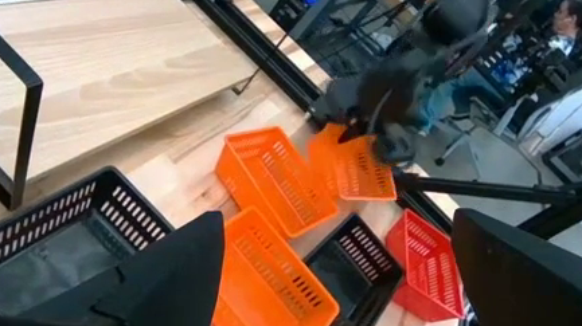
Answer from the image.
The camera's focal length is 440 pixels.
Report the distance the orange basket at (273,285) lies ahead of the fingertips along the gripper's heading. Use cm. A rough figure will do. 33 centimeters.
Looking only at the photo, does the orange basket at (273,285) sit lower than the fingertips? Yes.
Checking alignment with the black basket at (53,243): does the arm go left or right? Left.
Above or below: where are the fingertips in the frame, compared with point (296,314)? Above.
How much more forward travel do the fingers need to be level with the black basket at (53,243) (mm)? 243 millimeters.
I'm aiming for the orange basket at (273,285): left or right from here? Left.
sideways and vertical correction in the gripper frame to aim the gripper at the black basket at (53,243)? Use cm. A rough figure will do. Left: 23 centimeters; down: 15 centimeters.
